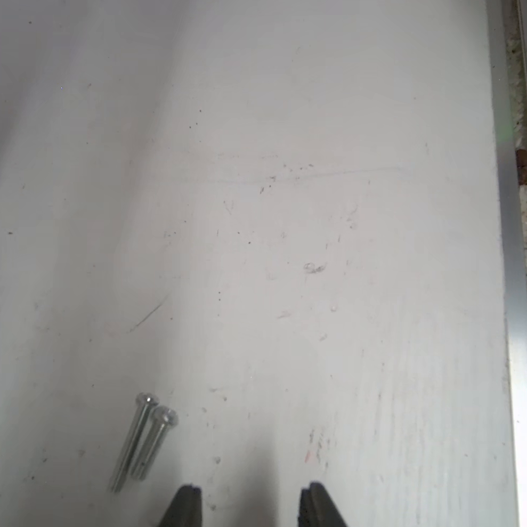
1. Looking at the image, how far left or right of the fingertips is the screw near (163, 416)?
left 3.3 cm
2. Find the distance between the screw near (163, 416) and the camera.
13.5 cm
